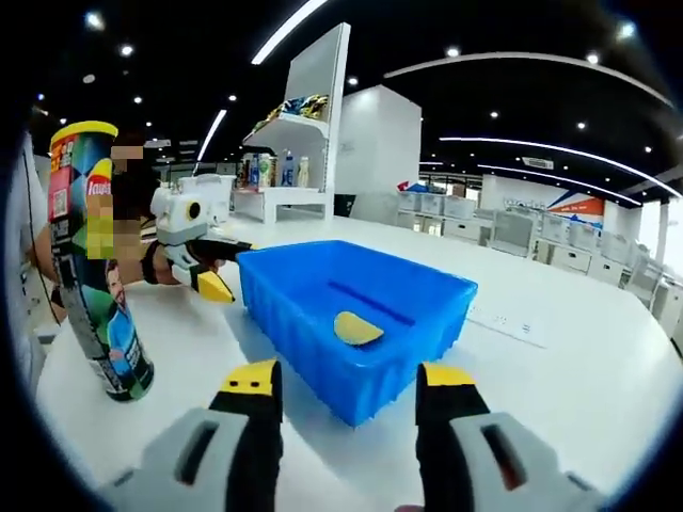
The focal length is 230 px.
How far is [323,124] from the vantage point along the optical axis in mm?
1016

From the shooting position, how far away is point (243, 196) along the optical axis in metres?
1.156

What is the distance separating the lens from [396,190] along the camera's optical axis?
3066 millimetres

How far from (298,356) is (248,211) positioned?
117.6 centimetres

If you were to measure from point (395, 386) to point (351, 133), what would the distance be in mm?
3265

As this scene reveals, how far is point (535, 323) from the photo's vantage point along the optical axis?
0.247 metres

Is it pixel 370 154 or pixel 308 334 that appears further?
pixel 370 154

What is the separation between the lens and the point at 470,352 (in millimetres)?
205

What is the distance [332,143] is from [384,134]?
76.83 inches

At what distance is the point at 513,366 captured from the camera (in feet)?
0.566

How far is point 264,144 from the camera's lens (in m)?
1.324

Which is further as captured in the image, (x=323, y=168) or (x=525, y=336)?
(x=323, y=168)

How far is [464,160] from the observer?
4843 mm

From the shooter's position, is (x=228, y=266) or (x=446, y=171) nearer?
(x=228, y=266)

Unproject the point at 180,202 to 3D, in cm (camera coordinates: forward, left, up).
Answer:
(22.2, 22.2, 7.0)

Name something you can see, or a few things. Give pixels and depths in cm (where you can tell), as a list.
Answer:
- tabletop [566,363]
- chip container [95,267]
- box [310,329]: 12.7 cm

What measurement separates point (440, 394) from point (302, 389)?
126mm

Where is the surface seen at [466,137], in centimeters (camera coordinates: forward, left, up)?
(398.0, -249.9, 262.1)
